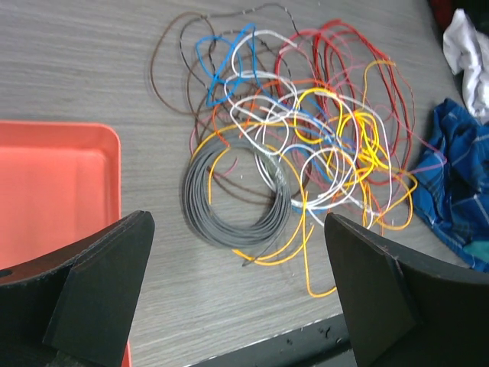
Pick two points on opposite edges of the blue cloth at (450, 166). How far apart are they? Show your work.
Actual span ≈ 25.5 cm
Opposite edges: (450, 100), (450, 248)
Span in the image = 248 − 100 = 148 px
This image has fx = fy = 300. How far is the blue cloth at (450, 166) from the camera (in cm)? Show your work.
Distance = focal length × actual span ÷ span in the image = 300 × 25.5 ÷ 148 = 51.7 cm
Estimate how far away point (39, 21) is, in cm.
26.2
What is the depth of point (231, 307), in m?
0.296
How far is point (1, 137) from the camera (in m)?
0.220
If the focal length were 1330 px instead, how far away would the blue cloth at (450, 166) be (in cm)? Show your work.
Distance = focal length × actual span ÷ span in the image = 1330 × 25.5 ÷ 148 = 229.2 cm
